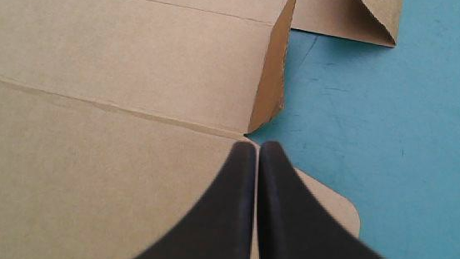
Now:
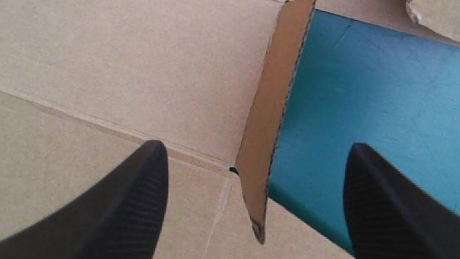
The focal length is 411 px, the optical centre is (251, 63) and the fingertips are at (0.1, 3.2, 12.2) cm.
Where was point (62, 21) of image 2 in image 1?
[121, 47]
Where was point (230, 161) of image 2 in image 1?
[244, 129]
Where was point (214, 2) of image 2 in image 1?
[228, 29]
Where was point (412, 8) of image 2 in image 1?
out of view
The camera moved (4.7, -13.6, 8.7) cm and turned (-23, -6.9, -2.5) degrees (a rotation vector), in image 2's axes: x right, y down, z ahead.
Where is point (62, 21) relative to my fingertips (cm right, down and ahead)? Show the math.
Match in image 1: (121, 47)
Lens distortion: small
With the camera's turn undone = (121, 47) rotated by (23, 6.9, 2.5) degrees = (168, -133)
Disparity in y = -133 - 21 = -154 px
Pixels from centre = -133 - 63 = -196 px
Depth = (focal length × move down - pixels from centre × move ahead) / disparity = (411 × (-13.6) - (-196) × 8.7) / (-154) = (-5589.6 - (-1705.2)) / (-154) = -3884.4 / (-154) = 25.2 cm
Right of the camera = (x - centre x) × depth / focal length = (62 - 251) × 25.2 / 411 = -11.6 cm
Down from the camera = (y - centre y) × depth / focal length = (21 - 63) × 25.2 / 411 = -2.6 cm
Offset = (right, down, depth) - fingertips = (-11.6, -2.6, 25.2) - (0.1, 3.2, 12.2) = (-11.7, -5.8, 13.0) cm
Is that point where the fingertips would close? no
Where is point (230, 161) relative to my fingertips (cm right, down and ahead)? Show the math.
Match in image 1: (244, 129)
Lens distortion: small
With the camera's turn undone = (244, 129) rotated by (23, 6.9, 2.5) degrees = (295, -38)
Disparity in y = -38 - 161 = -199 px
Pixels from centre = -38 - 63 = -101 px
Depth = (focal length × move down - pixels from centre × move ahead) / disparity = (411 × (-13.6) - (-101) × 8.7) / (-199) = (-5589.6 - (-878.7)) / (-199) = -4710.9 / (-199) = 23.7 cm
Right of the camera = (x - centre x) × depth / focal length = (230 - 251) × 23.7 / 411 = -1.2 cm
Down from the camera = (y - centre y) × depth / focal length = (161 - 63) × 23.7 / 411 = 5.7 cm
Offset = (right, down, depth) - fingertips = (-1.2, 5.7, 23.7) - (0.1, 3.2, 12.2) = (-1.3, 2.5, 11.5) cm
Is that point where the fingertips would close? no
